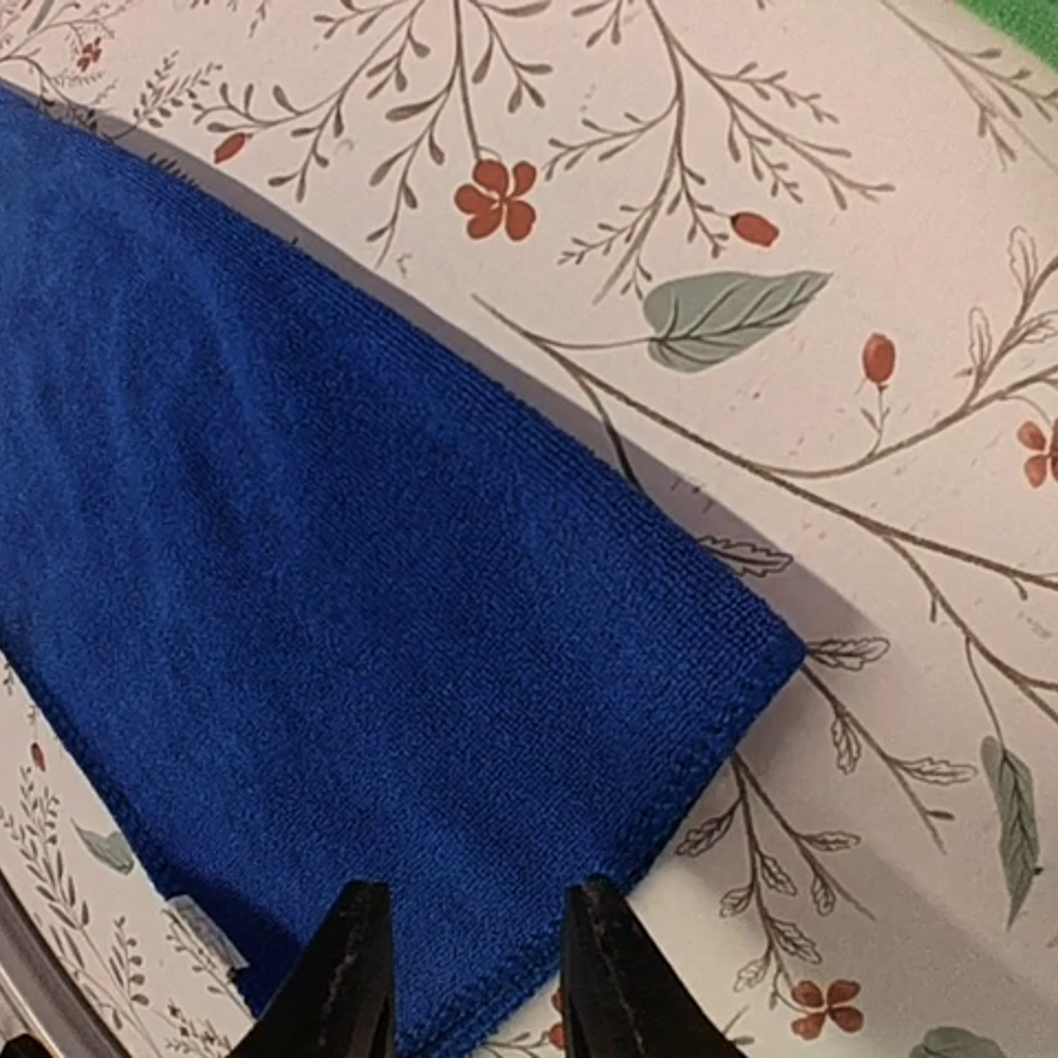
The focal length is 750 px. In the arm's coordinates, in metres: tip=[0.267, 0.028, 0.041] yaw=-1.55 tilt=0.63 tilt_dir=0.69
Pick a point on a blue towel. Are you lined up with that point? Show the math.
Blue towel: pixel (342, 622)
Spot straight below the gripper: (555, 826)
Gap right in the picture ≈ -0.042 m
Gap up in the picture ≈ 0.036 m
Picture right, in the arm's axes = (cos(yaw), sin(yaw)) = (cos(-1.55), sin(-1.55)) = (0.021, -1.000)
Picture up, in the arm's axes = (-sin(yaw), cos(yaw)) = (1.000, 0.021)
Move = gap right · picture right + gap up · picture up = -0.042 · (0.021, -1.000) + 0.036 · (1.000, 0.021) = (0.035, 0.043) m
New position = tip + move = (0.267, 0.028) + (0.035, 0.043) = (0.302, 0.071) m
Distance to move = √(0.035² + 0.043²) = 0.055 m
Lined up (within 0.02 m)? 0.055 ≥ 0.02, so no
